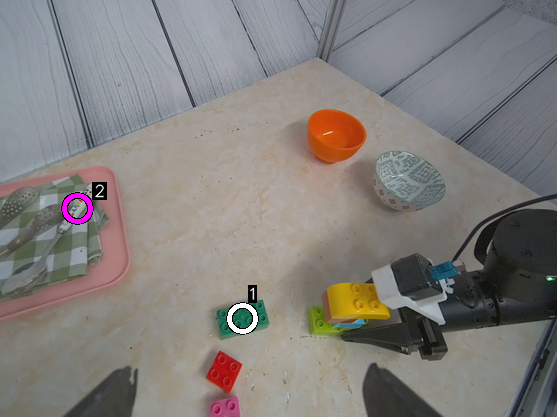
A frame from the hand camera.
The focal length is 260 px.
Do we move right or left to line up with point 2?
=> left
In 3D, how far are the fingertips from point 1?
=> 235 mm
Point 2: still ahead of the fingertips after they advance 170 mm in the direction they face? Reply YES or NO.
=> YES
